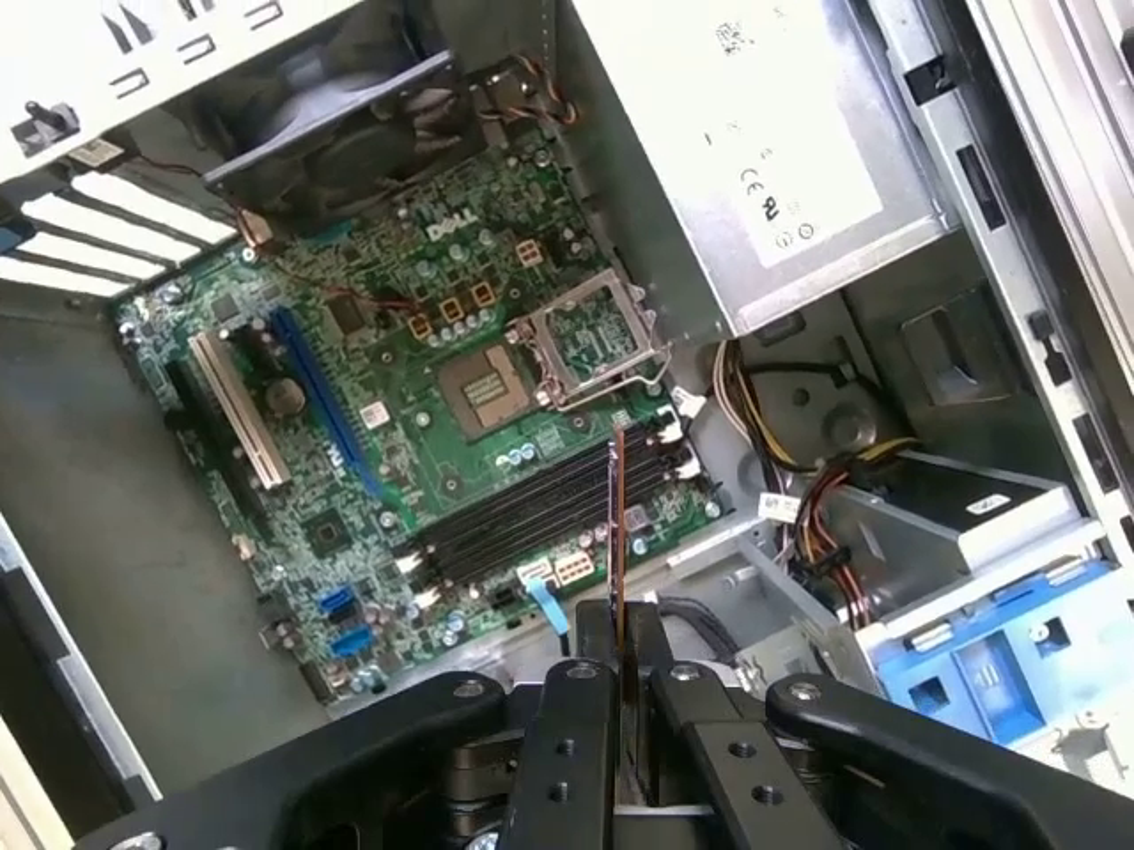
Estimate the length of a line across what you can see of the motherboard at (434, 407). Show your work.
Real size ≈ 24.8 cm
Edges: (218, 510), (645, 307)
Size in the image = √((645 − 218)² + (510 − 307)²) = 473 px
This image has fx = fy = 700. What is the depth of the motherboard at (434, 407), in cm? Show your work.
Depth = focal length × real size / size in the image = 700 × 24.8 / 473 = 36.7 cm
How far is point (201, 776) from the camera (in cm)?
27.7
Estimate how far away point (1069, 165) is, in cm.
20.5
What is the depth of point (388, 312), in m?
0.362
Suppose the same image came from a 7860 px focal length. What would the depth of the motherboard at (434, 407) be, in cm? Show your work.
Depth = focal length × real size / size in the image = 7860 × 24.8 / 473 = 412.1 cm
